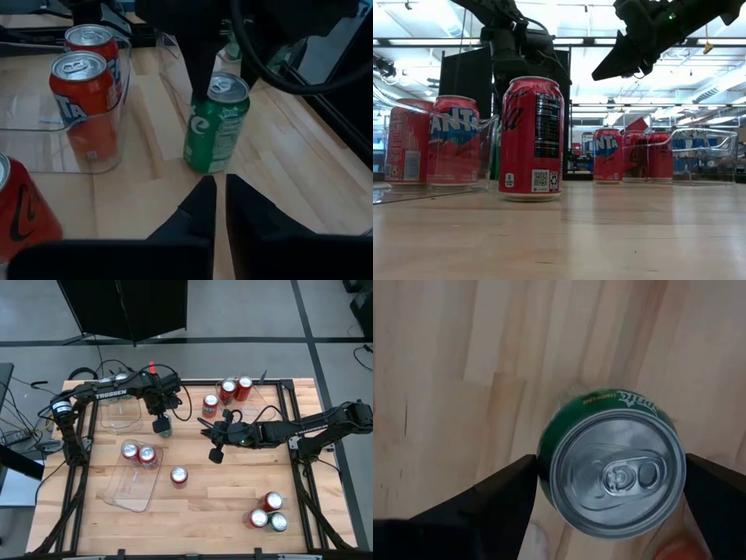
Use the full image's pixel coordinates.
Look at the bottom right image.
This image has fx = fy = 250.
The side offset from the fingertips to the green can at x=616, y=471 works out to 3 mm right.
